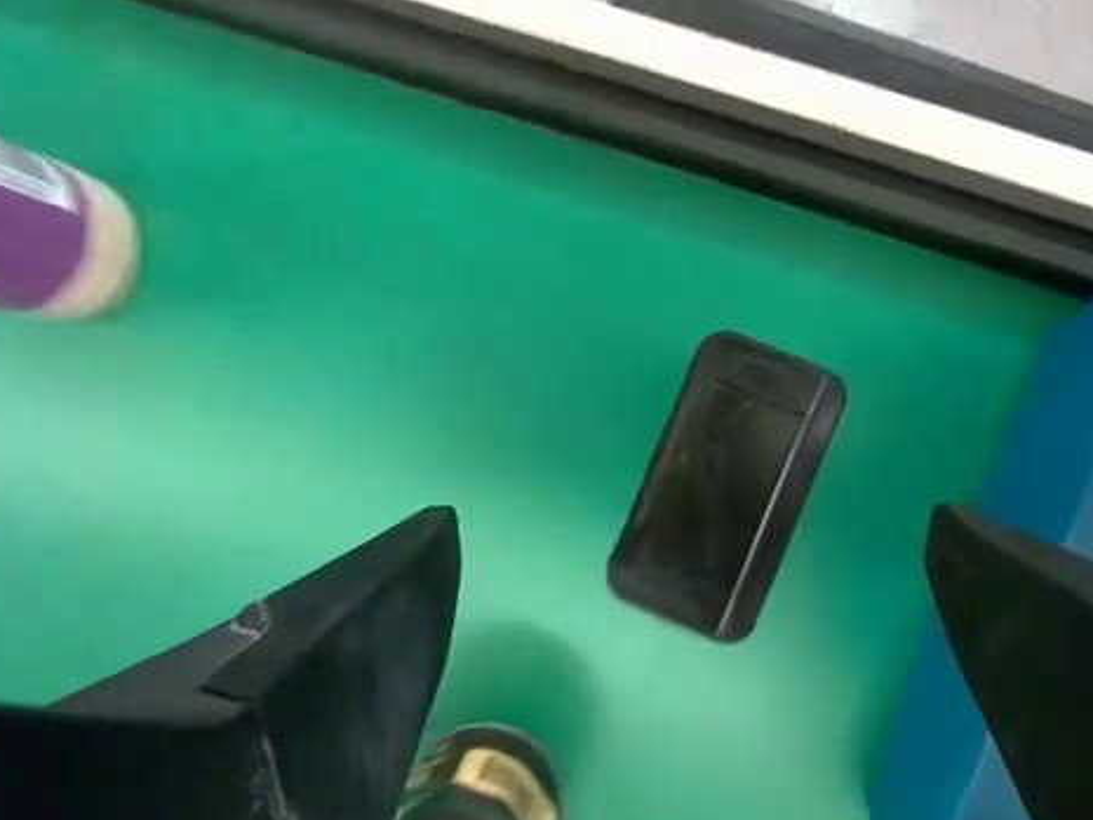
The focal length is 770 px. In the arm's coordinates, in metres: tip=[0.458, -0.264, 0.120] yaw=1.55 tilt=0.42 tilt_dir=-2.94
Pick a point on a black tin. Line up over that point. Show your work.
Black tin: at (729, 487)
Spot straight below the gripper: (715, 520)
Gap right in the image: about 0.003 m
Gap up in the image: about 0.006 m
Image right, in the arm's axes = (cos(yaw), sin(yaw)) = (cos(1.55), sin(1.55)) = (0.021, 1.000)
Image up, in the arm's axes = (-sin(yaw), cos(yaw)) = (-1.000, 0.021)
Move = gap right * image right + gap up * image up = 0.003 * (0.021, 1.000) + 0.006 * (-1.000, 0.021) = (-0.006, 0.003) m
Target = tip + move = (0.458, -0.264) + (-0.006, 0.003) = (0.452, -0.261) m
Length of the move = sqrt((-0.006)^2 + 0.003^2) = 0.007 m
Lined up before the move (within 0.02 m)? 0.007 < 0.02, so yes
